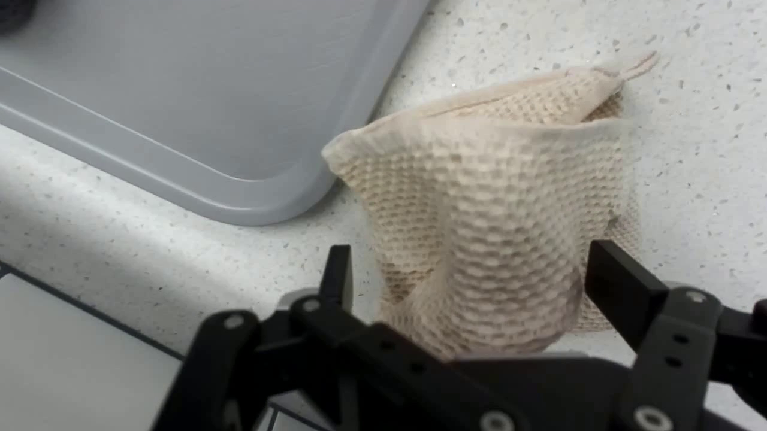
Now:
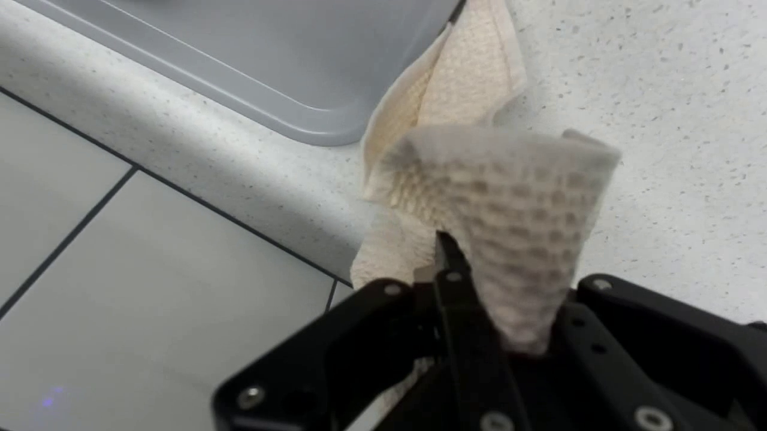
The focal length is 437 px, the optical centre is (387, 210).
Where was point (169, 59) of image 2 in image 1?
[46, 119]
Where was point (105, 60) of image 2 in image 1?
out of view
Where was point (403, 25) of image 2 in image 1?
[348, 69]
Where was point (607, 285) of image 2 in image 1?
on the gripper
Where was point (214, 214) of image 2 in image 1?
[110, 328]
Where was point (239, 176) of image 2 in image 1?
[145, 275]
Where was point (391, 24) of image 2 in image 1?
[333, 68]
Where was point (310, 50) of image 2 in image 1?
[234, 105]
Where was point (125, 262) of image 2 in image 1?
out of view
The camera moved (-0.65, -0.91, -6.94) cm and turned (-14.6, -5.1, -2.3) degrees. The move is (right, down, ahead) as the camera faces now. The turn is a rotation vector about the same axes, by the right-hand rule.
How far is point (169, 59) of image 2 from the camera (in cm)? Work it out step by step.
Same point in image 1: (46, 119)
Lens distortion: small
With the camera's turn undone = (46, 119) rotated by (14.6, 5.1, 2.3) degrees = (83, -10)
Parallax in x = 83 - 169 = -86 px
Pixels from centre = 83 - 387 = -304 px
Depth = (focal length * move right - pixels from centre * move ahead) / parallax = (437 * (-0.65) - (-304) * (-6.94)) / (-86) = (-284.05 - 2109.76) / (-86) = -2393.81 / (-86) = 27.8 cm
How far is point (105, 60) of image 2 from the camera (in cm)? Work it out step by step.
Same point in image 1: out of view, so can't triangulate
Depth ~ 30.5 cm
